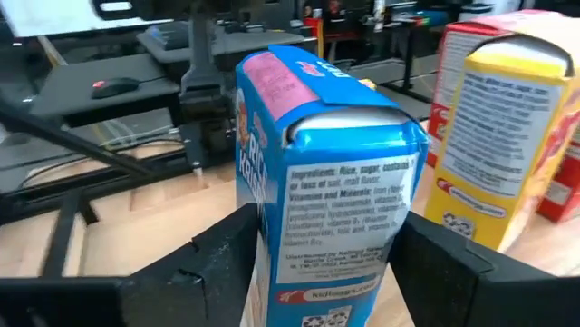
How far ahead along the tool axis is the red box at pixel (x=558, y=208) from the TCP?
7.7cm or so.
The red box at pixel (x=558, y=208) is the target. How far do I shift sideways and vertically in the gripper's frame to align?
The gripper should go 16.6cm to the right and 4.1cm down.
